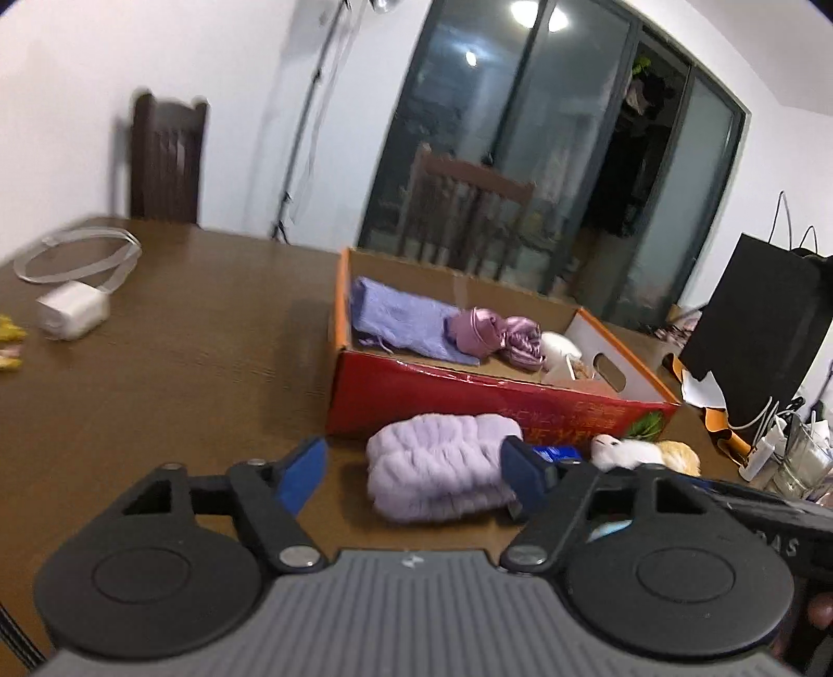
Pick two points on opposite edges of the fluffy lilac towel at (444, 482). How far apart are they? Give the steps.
Real size ≈ 6.5 cm
Opposite edges: (443, 415), (446, 520)
Apparent size = √((446 − 443)² + (520 − 415)²) = 105 px
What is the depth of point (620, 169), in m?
2.592
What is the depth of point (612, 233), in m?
2.881
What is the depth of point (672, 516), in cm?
6.3
